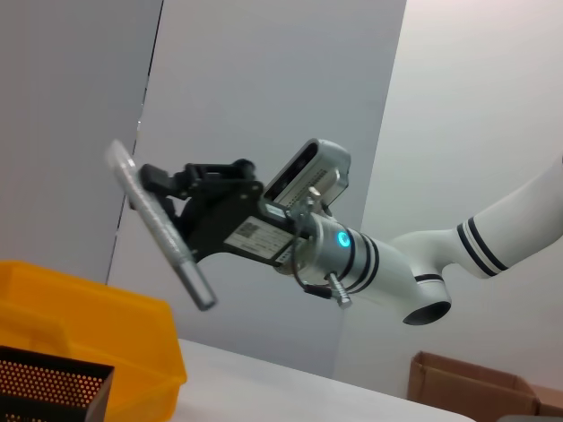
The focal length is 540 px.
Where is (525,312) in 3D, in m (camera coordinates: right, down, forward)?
(1.244, 0.517, 2.826)

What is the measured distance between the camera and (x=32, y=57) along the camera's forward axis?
0.642 metres

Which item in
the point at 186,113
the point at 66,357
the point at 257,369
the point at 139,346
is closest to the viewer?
the point at 66,357

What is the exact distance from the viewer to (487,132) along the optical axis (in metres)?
2.646

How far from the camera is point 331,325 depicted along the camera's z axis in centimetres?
92.2

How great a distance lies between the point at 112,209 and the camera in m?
0.884

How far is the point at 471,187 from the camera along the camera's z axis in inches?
104.34

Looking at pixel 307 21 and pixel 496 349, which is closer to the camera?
pixel 307 21

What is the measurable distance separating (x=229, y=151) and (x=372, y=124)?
0.803ft

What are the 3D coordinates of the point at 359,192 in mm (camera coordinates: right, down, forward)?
(131, -32, 924)

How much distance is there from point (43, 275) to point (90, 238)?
30.3cm

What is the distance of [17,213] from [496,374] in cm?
260.7

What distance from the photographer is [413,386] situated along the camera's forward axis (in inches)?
101.65

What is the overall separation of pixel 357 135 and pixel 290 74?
0.153 m

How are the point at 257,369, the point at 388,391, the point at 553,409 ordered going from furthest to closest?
the point at 388,391 > the point at 553,409 > the point at 257,369

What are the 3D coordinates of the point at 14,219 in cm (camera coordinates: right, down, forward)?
(-32.2, 1.0, 66.2)

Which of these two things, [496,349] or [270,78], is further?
[496,349]

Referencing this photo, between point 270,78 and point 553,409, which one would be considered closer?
point 270,78

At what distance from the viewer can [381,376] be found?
279.5 centimetres

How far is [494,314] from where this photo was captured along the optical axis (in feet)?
9.269

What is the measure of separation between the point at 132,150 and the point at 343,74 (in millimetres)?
377

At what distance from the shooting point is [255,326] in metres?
0.919

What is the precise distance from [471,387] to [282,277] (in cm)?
183.2
